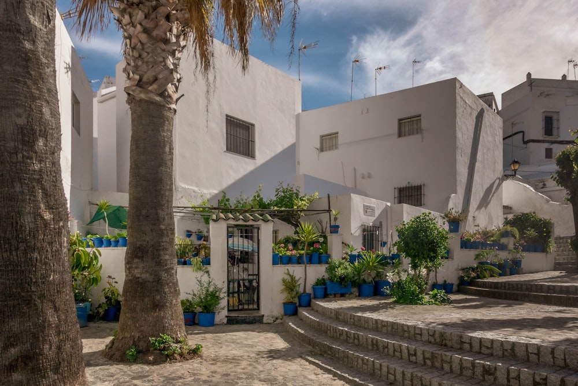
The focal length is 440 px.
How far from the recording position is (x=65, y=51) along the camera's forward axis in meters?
10.8

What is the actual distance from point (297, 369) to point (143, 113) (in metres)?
4.81

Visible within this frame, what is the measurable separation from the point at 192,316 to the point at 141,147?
188 inches

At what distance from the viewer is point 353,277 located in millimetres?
11305

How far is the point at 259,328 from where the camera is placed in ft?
33.2

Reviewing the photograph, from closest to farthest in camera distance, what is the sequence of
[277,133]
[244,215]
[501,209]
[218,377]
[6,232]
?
[6,232] < [218,377] < [244,215] < [277,133] < [501,209]

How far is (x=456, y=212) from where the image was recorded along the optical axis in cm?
1653

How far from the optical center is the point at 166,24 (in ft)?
24.0

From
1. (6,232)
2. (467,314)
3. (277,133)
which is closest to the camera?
(6,232)

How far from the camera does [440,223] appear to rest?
50.6 ft

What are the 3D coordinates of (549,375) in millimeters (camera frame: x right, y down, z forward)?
(2702, 1885, 4551)

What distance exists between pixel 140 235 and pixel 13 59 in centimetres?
397

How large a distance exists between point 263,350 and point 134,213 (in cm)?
342

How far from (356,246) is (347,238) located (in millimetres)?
492

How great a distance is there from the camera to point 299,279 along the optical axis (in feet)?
36.9

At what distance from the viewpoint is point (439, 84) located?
17672mm

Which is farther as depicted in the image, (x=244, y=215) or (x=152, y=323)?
(x=244, y=215)

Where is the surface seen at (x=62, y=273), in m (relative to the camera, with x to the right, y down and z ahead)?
(-1.87, 0.66, 3.63)

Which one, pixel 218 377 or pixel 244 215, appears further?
pixel 244 215

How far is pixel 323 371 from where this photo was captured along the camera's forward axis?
6.86 metres

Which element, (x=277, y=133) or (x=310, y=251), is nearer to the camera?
(x=310, y=251)

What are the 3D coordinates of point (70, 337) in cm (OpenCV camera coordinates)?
(-182, 120, 366)

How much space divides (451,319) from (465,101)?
13387mm
